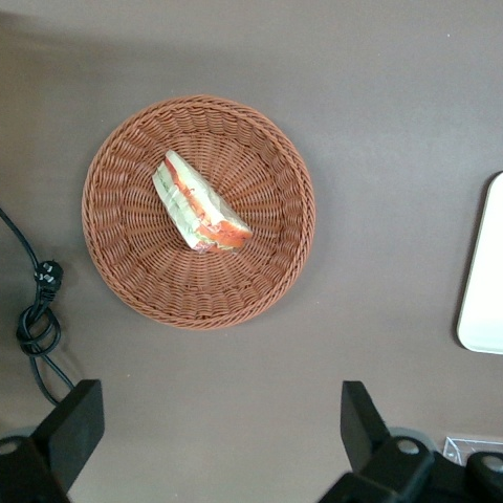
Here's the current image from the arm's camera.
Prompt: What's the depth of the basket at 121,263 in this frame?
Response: It's 53.8 centimeters away.

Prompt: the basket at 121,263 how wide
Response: I'd put it at 29.2 centimeters.

